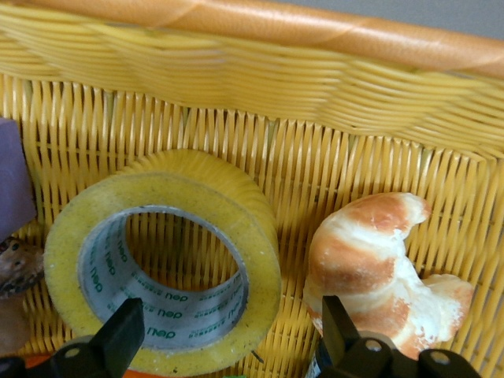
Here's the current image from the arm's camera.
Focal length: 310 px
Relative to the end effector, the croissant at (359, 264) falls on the right.
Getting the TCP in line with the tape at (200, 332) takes 0.7 inches left and 0.6 inches down.
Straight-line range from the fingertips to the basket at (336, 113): 4.3 inches.
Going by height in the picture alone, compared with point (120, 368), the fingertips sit higher.
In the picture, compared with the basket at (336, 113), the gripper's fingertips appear lower.
